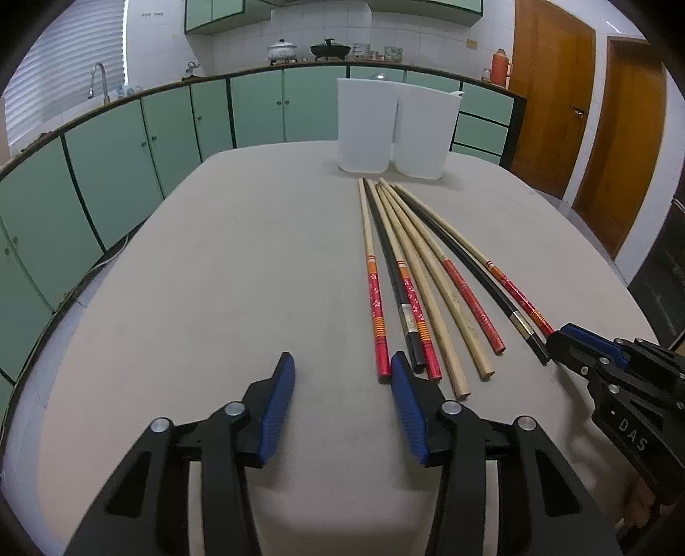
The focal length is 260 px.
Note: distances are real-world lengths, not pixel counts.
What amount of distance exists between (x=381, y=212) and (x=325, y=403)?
0.572 ft

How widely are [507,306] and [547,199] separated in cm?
247.9

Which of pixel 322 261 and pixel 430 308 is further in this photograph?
pixel 322 261

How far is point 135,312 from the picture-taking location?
0.470 ft

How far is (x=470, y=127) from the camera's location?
132.0 cm

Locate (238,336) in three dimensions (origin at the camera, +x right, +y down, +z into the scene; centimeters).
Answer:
(-5.8, 2.6, 13.8)

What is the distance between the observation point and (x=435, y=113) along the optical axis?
240 millimetres

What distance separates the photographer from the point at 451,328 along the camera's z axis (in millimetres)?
145

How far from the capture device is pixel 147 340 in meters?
0.129

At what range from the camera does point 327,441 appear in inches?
3.98

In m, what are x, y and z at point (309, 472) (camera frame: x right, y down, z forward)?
(-0.014, 0.076, 0.091)

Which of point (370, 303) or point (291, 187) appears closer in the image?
point (370, 303)

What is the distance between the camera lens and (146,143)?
94.5 cm

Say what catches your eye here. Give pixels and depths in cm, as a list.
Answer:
- chopsticks [437,276]: 16.9 cm
- table [213,256]: 18.6 cm

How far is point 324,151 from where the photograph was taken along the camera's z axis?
1.220ft

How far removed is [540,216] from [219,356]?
15.50 inches

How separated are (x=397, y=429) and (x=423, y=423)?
0.038 meters
